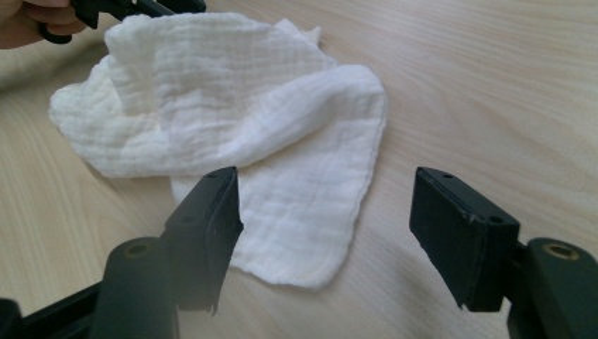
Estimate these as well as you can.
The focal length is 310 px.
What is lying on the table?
A crumpled, partly folded cloth is lying on the table.

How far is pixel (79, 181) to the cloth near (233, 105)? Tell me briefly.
~11.9 cm

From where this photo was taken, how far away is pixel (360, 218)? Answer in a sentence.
Pixel (360, 218) sits about 14.5 cm away.

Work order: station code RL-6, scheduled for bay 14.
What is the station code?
The station code is RL-6.

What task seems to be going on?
Folding or unfolding a cloth

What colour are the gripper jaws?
The gripper jaws are black.

